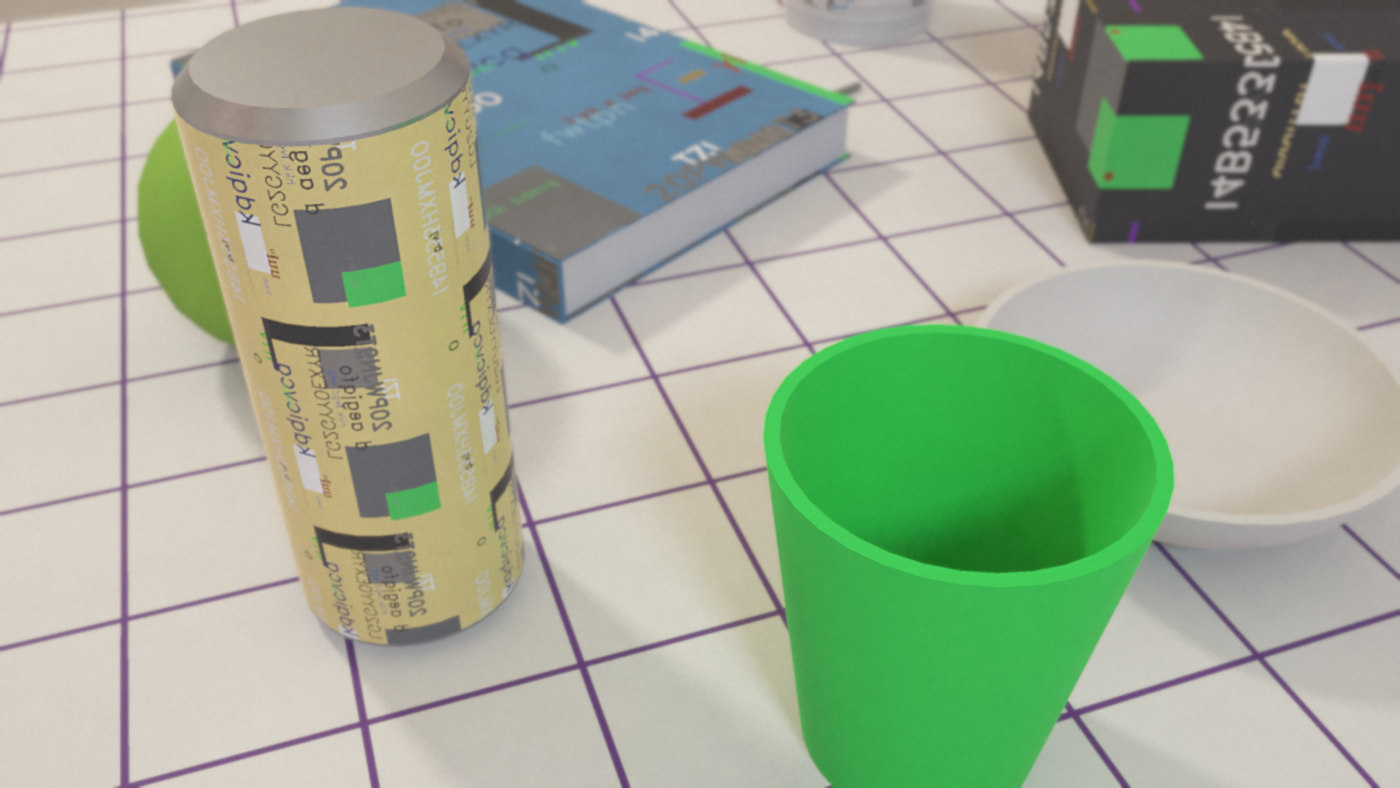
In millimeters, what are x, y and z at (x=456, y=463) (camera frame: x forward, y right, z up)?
(268, -51, -14)

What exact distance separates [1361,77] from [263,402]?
342 mm

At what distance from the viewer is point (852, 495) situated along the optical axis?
27.1 cm

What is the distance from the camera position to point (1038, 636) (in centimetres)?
21.4

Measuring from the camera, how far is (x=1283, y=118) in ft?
1.344

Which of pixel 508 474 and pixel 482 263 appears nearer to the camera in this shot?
pixel 482 263

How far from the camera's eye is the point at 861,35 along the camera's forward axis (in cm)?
56.8

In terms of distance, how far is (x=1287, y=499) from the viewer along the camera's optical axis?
1.079ft

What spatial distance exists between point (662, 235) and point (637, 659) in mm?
171

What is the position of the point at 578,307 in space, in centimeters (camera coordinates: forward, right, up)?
(40.5, -3.8, 2.7)

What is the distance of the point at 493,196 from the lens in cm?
41.6

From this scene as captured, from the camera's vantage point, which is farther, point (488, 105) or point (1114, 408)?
point (488, 105)

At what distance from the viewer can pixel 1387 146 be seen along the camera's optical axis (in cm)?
41.6

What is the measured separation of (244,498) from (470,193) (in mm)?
137

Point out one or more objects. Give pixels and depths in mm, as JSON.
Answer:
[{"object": "bowl", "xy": [1229, 392], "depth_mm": 363}, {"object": "can", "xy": [363, 309], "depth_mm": 236}]

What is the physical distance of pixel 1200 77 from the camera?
1.314ft

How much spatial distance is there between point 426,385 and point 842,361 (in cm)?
8.2

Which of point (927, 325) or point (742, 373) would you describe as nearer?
point (927, 325)
